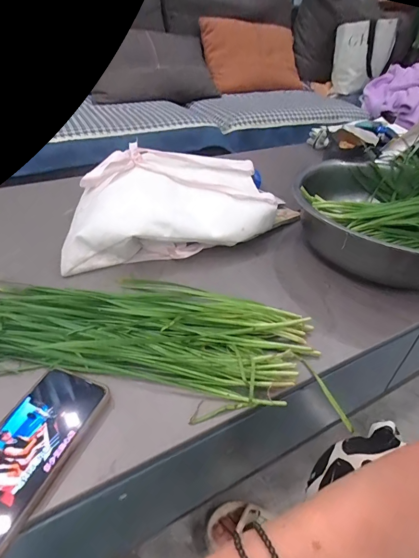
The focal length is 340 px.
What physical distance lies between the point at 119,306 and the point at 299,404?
15.64 inches

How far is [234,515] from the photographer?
619 millimetres

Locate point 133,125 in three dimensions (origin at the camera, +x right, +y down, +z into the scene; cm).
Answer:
(-25.5, -51.8, 114.4)

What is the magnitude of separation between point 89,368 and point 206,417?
0.14 m

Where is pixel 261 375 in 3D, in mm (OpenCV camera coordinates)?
(57, 105, 369)

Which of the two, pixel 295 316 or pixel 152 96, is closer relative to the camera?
pixel 295 316

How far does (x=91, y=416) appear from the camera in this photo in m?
0.34

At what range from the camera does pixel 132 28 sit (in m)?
1.33

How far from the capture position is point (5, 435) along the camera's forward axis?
31.7 centimetres

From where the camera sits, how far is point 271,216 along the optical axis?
0.59m

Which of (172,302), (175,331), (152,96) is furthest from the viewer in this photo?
(152,96)

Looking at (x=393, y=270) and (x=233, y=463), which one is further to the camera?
(x=233, y=463)

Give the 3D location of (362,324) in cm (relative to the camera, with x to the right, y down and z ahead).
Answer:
(20.8, 6.2, 46.4)

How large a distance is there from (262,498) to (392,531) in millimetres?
542

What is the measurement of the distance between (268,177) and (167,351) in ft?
2.84

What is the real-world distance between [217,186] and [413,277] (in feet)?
1.19

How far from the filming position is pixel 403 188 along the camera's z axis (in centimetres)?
67.7

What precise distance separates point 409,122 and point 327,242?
4.219ft

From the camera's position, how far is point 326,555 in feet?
0.63

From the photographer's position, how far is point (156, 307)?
0.45m

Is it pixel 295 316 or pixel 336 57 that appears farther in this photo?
pixel 336 57

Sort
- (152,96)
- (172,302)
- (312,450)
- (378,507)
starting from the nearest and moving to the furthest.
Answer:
(378,507), (172,302), (312,450), (152,96)

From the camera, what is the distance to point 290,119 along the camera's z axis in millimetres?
1401
